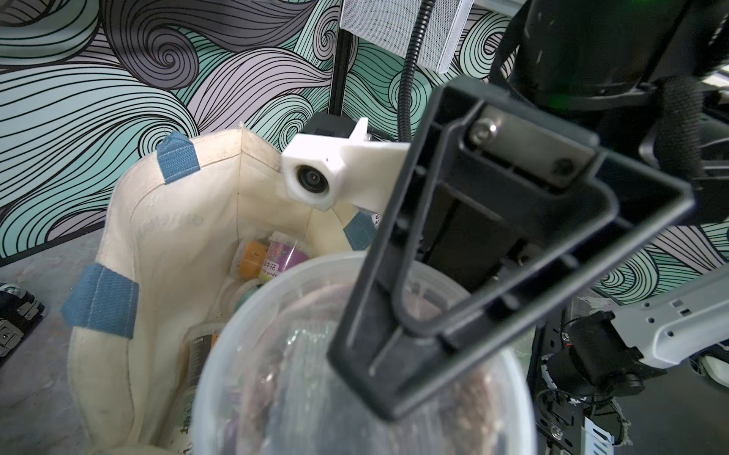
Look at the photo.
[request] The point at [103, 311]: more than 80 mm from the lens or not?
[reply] yes
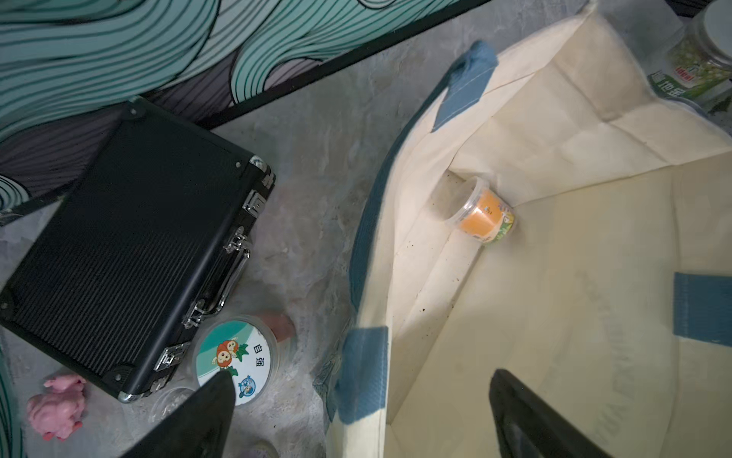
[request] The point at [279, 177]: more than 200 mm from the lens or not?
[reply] yes
